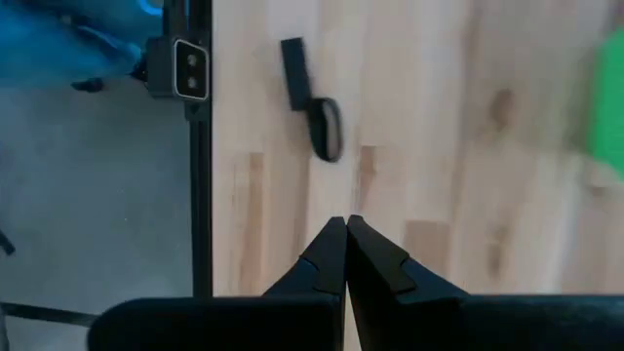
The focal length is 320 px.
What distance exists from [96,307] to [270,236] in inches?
58.13

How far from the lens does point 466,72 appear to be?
0.252 metres

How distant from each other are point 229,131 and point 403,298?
0.261m

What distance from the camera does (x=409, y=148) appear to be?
26.8cm

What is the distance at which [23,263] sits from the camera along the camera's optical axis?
1.373m

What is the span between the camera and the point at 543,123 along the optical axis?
249 mm

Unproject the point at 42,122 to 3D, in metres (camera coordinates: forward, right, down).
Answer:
(1.232, -1.087, -0.210)

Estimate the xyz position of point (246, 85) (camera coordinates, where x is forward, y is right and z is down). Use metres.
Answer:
(0.281, -0.064, -0.080)

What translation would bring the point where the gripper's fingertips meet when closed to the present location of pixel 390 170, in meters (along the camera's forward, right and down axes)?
(0.165, 0.051, -0.023)

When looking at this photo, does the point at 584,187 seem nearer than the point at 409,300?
No

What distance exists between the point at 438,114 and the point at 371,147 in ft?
0.197

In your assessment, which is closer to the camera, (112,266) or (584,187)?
(584,187)

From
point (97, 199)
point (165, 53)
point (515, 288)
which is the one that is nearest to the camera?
point (165, 53)

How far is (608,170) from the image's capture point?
0.247 meters

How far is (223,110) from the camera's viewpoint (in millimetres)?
288

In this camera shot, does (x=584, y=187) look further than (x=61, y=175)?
No

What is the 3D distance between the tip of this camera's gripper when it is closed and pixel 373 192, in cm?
17.4

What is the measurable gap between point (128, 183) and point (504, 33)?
4.274ft

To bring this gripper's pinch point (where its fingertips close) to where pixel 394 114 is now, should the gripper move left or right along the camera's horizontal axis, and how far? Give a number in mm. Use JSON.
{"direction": "right", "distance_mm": 53}

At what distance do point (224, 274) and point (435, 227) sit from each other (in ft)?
0.678

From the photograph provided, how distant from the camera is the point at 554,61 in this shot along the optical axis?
0.241m

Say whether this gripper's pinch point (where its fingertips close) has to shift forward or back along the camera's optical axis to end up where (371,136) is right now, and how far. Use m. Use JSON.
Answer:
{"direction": "forward", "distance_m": 0.162}

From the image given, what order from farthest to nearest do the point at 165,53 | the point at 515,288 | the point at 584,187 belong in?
1. the point at 515,288
2. the point at 584,187
3. the point at 165,53

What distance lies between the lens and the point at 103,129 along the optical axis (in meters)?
1.185

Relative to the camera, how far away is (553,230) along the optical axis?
26.2cm

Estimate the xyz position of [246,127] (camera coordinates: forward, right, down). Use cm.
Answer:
(28.7, -6.6, -4.4)

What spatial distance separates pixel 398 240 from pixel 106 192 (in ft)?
4.289
